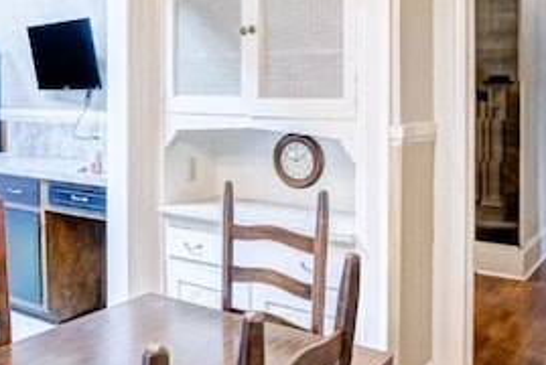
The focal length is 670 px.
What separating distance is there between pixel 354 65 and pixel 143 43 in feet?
3.44

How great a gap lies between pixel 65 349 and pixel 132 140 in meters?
1.56

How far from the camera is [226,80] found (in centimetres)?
298

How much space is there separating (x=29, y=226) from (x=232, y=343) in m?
2.42

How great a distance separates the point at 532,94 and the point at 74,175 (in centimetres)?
340

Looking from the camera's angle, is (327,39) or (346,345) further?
(327,39)

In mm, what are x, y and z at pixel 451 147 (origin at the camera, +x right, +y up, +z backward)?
(737, 158, -2975)

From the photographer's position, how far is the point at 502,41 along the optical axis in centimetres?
499

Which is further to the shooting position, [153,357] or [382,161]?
[382,161]

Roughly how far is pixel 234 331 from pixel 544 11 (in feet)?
15.2

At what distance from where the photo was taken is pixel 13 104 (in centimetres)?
460

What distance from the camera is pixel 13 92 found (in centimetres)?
460

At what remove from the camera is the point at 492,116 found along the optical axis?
16.7ft

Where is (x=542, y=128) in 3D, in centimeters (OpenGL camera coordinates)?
(206, 44, -557)

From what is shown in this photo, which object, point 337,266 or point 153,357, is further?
point 337,266

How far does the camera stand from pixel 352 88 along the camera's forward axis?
8.80 ft

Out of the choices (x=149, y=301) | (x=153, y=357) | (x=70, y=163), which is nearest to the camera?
(x=153, y=357)

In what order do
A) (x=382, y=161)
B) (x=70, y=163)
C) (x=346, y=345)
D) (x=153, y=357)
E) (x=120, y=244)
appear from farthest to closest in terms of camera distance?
(x=70, y=163) > (x=120, y=244) > (x=382, y=161) > (x=346, y=345) > (x=153, y=357)

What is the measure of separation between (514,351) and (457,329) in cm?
94

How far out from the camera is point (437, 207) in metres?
3.01

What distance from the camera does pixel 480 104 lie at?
5.17 metres

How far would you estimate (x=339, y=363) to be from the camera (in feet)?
4.05

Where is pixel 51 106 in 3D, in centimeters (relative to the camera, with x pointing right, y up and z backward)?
(-151, 52, -440)
